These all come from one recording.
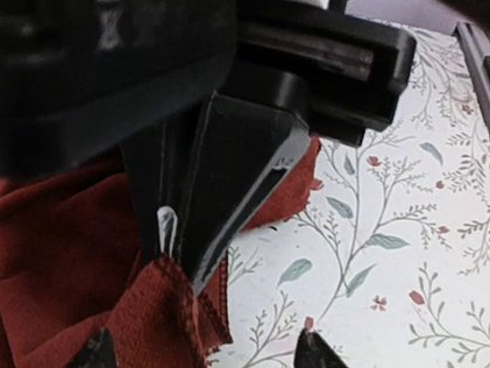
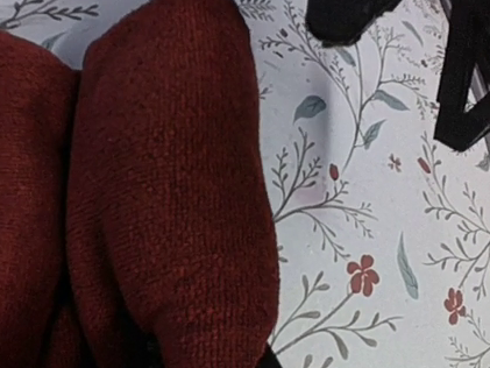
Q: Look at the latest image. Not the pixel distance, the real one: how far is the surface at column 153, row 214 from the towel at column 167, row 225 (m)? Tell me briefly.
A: About 0.004 m apart.
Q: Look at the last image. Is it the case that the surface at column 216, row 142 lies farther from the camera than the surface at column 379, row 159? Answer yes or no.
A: No.
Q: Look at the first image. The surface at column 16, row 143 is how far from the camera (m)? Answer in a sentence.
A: It's about 0.032 m away.
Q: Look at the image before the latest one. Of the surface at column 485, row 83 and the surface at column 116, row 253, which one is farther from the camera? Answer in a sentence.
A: The surface at column 485, row 83 is further.
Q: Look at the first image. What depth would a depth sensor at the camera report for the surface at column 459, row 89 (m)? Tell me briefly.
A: About 0.375 m from the camera.
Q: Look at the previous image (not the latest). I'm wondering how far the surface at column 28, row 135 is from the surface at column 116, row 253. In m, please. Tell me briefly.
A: Around 0.212 m, point to point.
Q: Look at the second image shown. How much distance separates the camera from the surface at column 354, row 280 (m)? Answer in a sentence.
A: The depth is 0.157 m.
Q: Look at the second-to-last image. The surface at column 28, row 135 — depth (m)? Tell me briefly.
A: 0.033 m.
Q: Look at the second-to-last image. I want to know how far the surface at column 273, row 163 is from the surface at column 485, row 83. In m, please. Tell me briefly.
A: Somewhere around 0.393 m.
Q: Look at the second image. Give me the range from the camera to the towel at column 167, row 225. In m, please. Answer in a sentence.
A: I'd say 0.081 m.
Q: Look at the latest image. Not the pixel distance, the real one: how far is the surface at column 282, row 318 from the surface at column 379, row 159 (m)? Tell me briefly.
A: About 0.101 m, straight-line.
